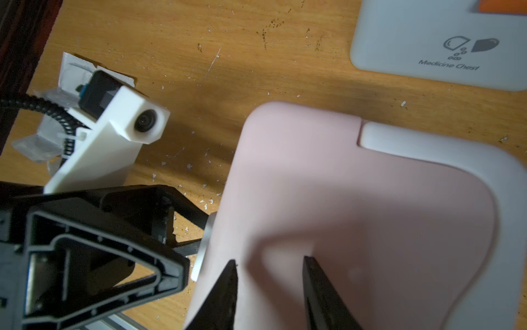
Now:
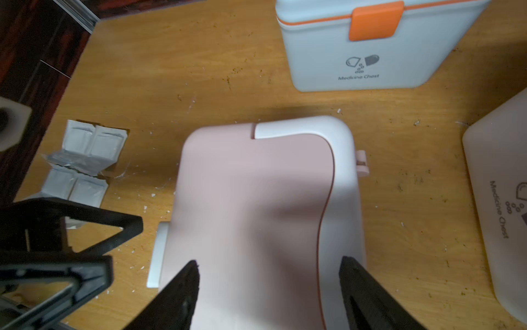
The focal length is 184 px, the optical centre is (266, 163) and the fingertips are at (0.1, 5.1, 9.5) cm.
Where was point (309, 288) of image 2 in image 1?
out of view
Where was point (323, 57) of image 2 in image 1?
[415, 29]
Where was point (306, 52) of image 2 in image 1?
[395, 16]
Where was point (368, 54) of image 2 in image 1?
[485, 36]
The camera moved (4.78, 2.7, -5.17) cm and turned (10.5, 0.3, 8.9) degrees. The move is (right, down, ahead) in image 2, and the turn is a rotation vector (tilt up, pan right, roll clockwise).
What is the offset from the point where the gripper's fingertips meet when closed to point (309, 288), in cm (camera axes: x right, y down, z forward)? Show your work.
Match in image 1: out of view, so can't triangulate
Depth ≈ 11.8 cm
Right of the camera ≈ 2.7 cm
Down from the camera ≈ 7.4 cm
Offset = (right, down, depth) - fingertips = (2.7, 7.4, 11.8) - (0.1, 5.1, 9.5) = (2.6, 2.3, 2.3) cm
Between the fingers? no
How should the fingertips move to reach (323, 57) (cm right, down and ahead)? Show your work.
Match in image 1: (415, 29)
Lens distortion: small
Corrected for the turn = (415, 29) rotated by (-10.5, -0.3, -8.9) degrees = (379, 57)
Shift in x = 379 - 323 = 56 px
Pixels from centre = 379 - 266 = 113 px
Depth = (focal length * move right - pixels from centre * move ahead) / shift = (184 * 4.78 - 113 * (-5.17)) / 56 = (879.52 - (-584.21)) / 56 = 1463.73 / 56 = 26.1 cm
Right of the camera ≈ 8.0 cm
Down from the camera ≈ -14.0 cm
Offset = (right, down, depth) - fingertips = (8.0, -14.0, 26.1) - (0.1, 5.1, 9.5) = (7.9, -19.1, 16.6) cm
Between the fingers? no
